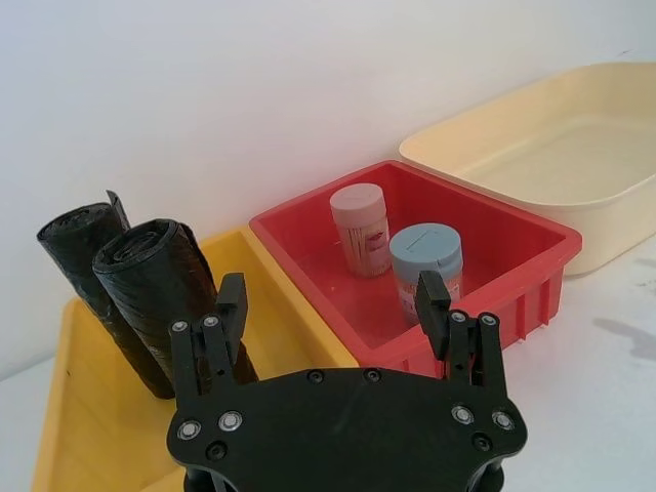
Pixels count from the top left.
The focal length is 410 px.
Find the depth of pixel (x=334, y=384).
12.2 centimetres, roughly.
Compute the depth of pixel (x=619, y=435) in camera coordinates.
The camera is 24.0 centimetres from pixel (x=619, y=435).
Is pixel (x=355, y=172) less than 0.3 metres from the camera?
nope
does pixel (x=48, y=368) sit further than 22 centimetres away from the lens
yep
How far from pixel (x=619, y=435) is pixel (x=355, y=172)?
I get 33.5 centimetres.
